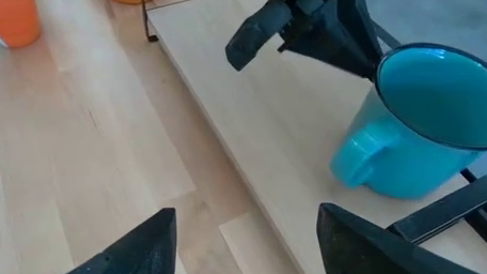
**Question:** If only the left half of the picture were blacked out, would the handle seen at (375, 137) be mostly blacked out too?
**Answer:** No.

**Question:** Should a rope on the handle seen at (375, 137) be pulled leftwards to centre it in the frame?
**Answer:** Yes.

